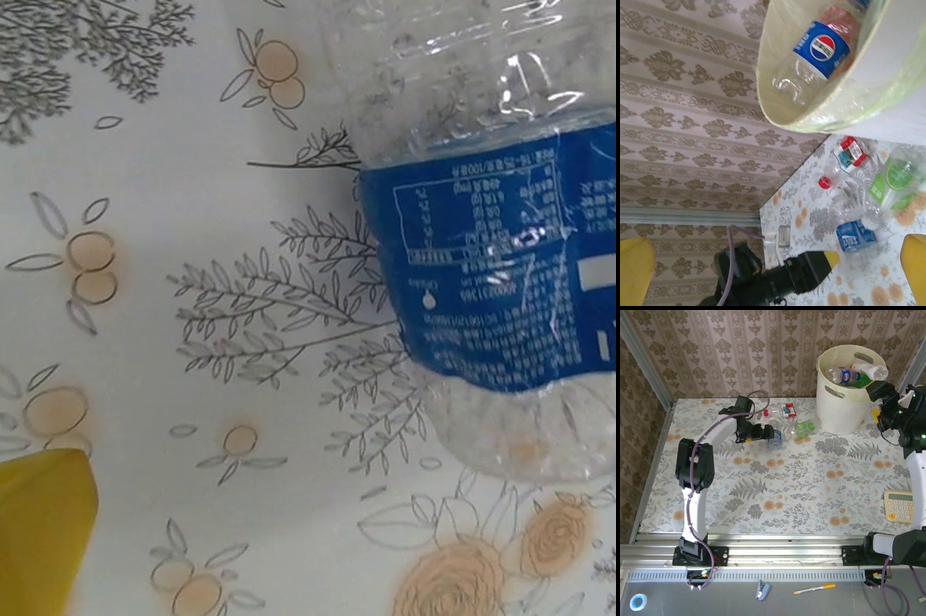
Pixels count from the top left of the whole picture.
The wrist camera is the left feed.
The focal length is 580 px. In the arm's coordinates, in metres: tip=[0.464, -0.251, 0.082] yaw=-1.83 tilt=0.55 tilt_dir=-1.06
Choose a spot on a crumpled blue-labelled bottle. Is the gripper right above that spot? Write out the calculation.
Crumpled blue-labelled bottle: pixel (526, 278)
Spot straight below the gripper: (285, 381)
Gap right in the picture ≈ 0.031 m
Gap up in the picture ≈ 0.030 m
Picture right, in the arm's axes = (cos(yaw), sin(yaw)) = (cos(-1.83), sin(-1.83)) = (-0.256, -0.967)
Picture up, in the arm's axes = (-sin(yaw), cos(yaw)) = (0.967, -0.256)
Move = gap right · picture right + gap up · picture up = 0.031 · (-0.256, -0.967) + 0.030 · (0.967, -0.256) = (0.021, -0.038) m
New position = tip + move = (0.464, -0.251) + (0.021, -0.038) = (0.485, -0.289) m
Distance to move = √(0.021² + (-0.038)²) = 0.043 m
Lined up (within 0.02 m)? 0.043 ≥ 0.02, so no
